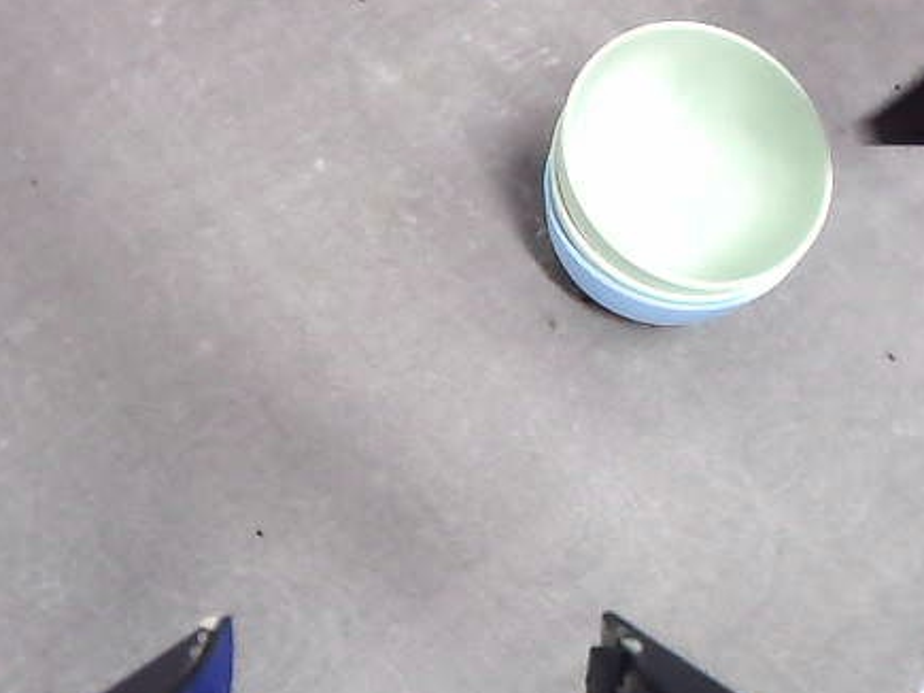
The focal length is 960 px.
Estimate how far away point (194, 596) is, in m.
0.46
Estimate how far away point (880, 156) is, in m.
0.58
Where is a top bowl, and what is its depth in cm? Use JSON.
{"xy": [693, 149], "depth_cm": 53.7}
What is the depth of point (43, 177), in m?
0.54
